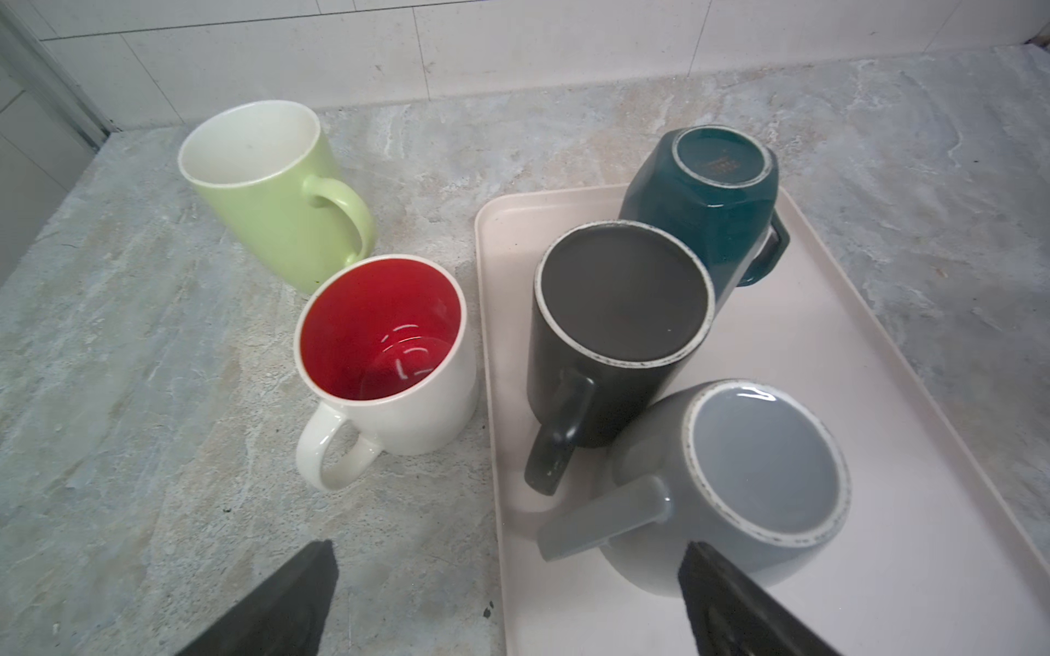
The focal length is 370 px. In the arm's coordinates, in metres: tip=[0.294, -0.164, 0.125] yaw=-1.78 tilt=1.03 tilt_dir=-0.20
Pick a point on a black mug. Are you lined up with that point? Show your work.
Black mug: at (619, 296)
Spot straight below the gripper: (513, 572)
Gap right in the image: about 0.048 m
Gap up in the image: about 0.094 m
Image right, in the arm's axes = (cos(yaw), sin(yaw)) = (cos(-1.78), sin(-1.78)) = (-0.208, -0.978)
Image up, in the arm's axes = (-sin(yaw), cos(yaw)) = (0.978, -0.208)
Move = gap right * image right + gap up * image up = 0.048 * (-0.208, -0.978) + 0.094 * (0.978, -0.208) = (0.082, -0.066) m
Goal = tip + move = (0.294, -0.164) + (0.082, -0.066) = (0.376, -0.230) m
Length of the move = sqrt(0.082^2 + (-0.066)^2) = 0.105 m
Lined up (within 0.02 m)? 0.105 >= 0.02, so no
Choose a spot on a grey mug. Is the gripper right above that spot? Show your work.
Grey mug: at (762, 477)
Spot straight below the gripper: (513, 572)
Gap right in the image: about 0.080 m
Gap up in the image: about 0.020 m
Image right, in the arm's axes = (cos(yaw), sin(yaw)) = (cos(-1.78), sin(-1.78)) = (-0.208, -0.978)
Image up, in the arm's axes = (-sin(yaw), cos(yaw)) = (0.978, -0.208)
Move = gap right * image right + gap up * image up = 0.080 * (-0.208, -0.978) + 0.020 * (0.978, -0.208) = (0.003, -0.082) m
Goal = tip + move = (0.294, -0.164) + (0.003, -0.082) = (0.297, -0.246) m
Length of the move = sqrt(0.003^2 + (-0.082)^2) = 0.082 m
Lined up (within 0.02 m)? 0.082 >= 0.02, so no
